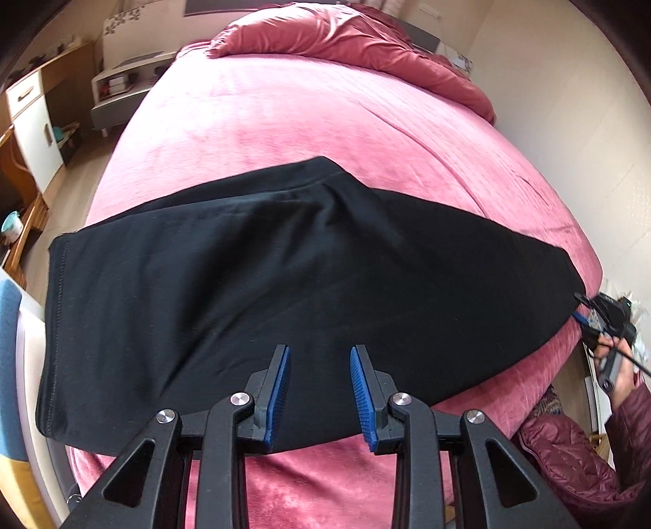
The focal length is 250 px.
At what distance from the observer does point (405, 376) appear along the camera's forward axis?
0.193 metres

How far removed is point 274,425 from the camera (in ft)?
0.239

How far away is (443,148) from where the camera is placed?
0.466 m

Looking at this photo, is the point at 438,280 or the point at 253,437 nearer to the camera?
the point at 253,437

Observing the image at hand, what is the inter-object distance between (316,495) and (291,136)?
43.3 cm

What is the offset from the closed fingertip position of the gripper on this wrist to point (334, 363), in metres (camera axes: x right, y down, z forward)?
(0.012, 0.027, 0.054)

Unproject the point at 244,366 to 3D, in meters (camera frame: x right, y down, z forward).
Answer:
(-0.054, 0.060, 0.169)

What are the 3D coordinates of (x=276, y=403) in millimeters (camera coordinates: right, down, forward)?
(-15, 42, 79)

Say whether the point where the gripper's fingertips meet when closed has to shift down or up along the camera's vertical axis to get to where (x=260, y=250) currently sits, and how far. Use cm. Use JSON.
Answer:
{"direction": "up", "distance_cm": 6.4}

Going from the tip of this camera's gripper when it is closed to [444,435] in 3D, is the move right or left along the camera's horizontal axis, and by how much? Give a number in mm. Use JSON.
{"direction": "right", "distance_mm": 40}

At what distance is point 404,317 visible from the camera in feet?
0.726

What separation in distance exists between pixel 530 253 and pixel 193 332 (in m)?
0.516

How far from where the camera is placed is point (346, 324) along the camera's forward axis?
0.205m

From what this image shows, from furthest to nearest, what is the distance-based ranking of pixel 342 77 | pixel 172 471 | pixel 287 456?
pixel 342 77, pixel 287 456, pixel 172 471

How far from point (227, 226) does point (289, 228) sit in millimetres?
60

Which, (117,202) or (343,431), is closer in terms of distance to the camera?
(343,431)

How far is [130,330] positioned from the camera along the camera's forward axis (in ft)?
0.522

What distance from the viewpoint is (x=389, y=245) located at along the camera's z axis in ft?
0.840

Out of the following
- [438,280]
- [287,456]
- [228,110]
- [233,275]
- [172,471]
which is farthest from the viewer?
[228,110]

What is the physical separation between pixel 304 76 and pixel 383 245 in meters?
0.626

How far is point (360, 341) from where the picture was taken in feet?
0.656

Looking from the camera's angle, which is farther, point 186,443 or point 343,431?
point 343,431

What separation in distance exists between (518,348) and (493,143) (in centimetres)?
95.6

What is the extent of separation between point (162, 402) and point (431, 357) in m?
0.227

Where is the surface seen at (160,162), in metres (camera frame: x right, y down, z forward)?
(-0.222, -0.168, 0.268)

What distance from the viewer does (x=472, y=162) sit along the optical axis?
48.7 cm

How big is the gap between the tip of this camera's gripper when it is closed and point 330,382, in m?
0.060
